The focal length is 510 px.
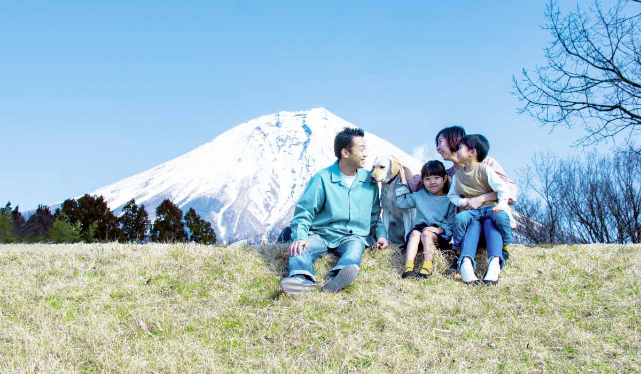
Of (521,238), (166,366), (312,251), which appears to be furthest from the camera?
(521,238)

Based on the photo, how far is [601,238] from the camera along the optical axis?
2178cm

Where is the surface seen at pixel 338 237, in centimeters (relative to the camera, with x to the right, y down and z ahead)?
(22, 60, 606)

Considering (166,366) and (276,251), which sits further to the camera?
(276,251)

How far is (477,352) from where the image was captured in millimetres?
4297

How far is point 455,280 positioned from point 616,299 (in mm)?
1633

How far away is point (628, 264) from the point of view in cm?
619

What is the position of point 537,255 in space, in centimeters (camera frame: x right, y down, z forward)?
(284, 90, 664)

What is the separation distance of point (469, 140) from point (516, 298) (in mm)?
1836

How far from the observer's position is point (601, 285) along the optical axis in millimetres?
5676

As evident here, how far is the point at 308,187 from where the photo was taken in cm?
605

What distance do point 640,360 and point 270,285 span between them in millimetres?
3564

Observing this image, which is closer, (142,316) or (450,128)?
(142,316)

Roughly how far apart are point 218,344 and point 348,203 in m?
2.35

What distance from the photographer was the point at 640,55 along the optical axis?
1166 cm

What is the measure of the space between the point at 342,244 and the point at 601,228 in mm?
19799

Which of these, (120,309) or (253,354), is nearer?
(253,354)

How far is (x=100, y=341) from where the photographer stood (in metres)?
4.45

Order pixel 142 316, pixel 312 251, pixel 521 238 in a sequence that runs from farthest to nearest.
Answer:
pixel 521 238
pixel 312 251
pixel 142 316

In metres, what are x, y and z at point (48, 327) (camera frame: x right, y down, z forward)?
(-2.54, 1.31, 4.73)

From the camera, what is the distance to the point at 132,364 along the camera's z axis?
410 centimetres

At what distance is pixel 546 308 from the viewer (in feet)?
16.7

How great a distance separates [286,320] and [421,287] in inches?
63.9
